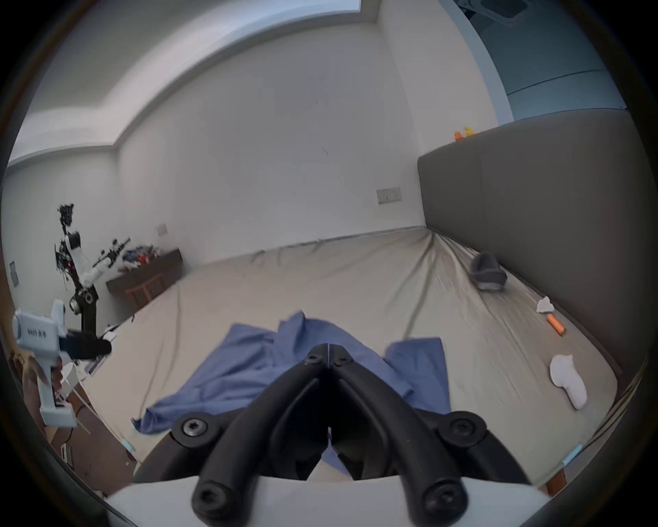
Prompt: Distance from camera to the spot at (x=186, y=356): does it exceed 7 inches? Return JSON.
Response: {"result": true}

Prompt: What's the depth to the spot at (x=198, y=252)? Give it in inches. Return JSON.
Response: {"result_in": 63}

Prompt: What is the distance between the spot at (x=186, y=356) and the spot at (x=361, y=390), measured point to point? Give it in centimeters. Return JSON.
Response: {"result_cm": 65}

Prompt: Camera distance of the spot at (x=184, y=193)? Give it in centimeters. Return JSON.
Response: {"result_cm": 141}

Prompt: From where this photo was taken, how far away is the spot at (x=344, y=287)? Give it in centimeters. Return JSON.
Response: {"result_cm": 71}

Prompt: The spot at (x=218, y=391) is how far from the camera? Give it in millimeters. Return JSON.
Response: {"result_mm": 335}

